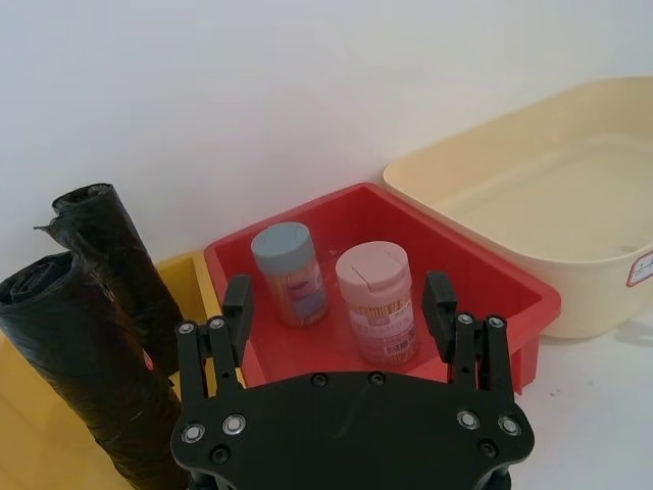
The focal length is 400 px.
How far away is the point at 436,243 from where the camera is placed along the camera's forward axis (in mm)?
324

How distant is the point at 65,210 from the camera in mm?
266

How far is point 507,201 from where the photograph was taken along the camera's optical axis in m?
0.471

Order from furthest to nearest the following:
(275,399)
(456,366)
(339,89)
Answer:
(339,89) > (456,366) > (275,399)

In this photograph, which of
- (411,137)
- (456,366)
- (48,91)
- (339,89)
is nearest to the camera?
(456,366)

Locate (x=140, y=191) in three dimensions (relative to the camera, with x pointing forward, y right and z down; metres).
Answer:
(0.333, -0.155, -0.046)

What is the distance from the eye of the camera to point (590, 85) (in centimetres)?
50.6

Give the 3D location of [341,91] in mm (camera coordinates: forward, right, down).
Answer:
(381, 15, -147)

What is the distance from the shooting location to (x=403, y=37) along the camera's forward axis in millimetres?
385

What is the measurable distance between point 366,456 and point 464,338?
6.4 cm

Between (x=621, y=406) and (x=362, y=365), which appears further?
(x=362, y=365)

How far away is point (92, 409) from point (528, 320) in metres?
0.241

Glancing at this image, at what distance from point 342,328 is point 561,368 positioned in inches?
6.59

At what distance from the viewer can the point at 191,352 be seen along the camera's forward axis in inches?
5.50

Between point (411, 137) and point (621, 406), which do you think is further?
point (411, 137)

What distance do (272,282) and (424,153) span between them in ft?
0.761

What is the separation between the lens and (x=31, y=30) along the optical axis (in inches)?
10.42

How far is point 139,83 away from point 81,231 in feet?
0.398

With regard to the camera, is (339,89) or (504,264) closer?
(504,264)

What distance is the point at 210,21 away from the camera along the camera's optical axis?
1.020 ft

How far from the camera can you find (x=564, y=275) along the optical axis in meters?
0.262

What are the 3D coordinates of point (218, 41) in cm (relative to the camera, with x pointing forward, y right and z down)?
(31.8, -8.5, -16.3)

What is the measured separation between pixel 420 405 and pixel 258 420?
44 millimetres
